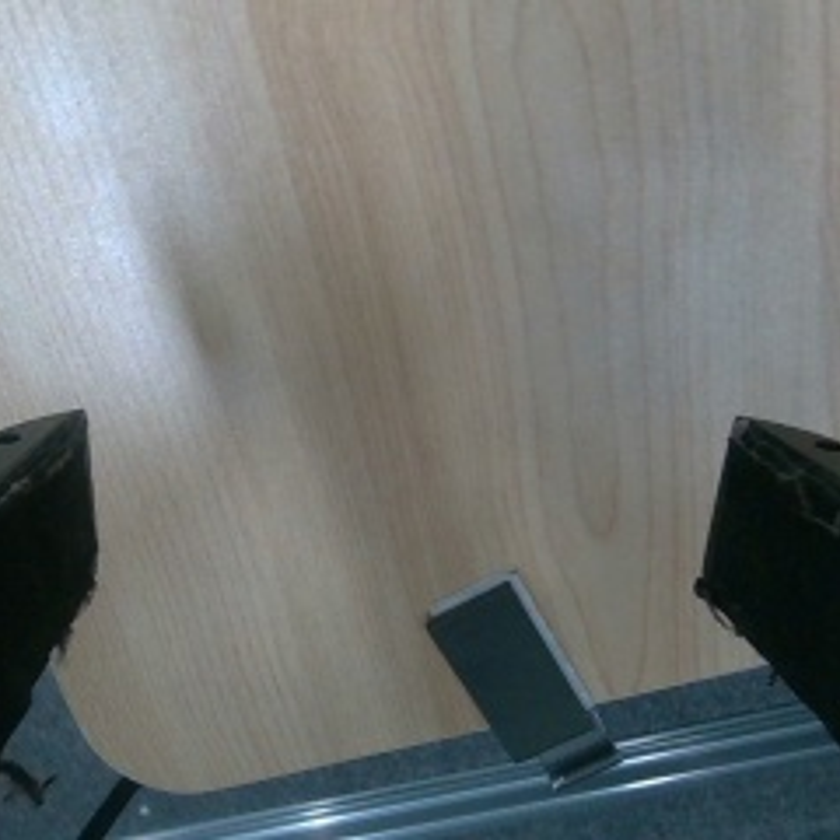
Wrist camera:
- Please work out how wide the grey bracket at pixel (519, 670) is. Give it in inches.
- 0.8 inches.
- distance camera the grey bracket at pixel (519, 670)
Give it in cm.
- 16.2 centimetres.
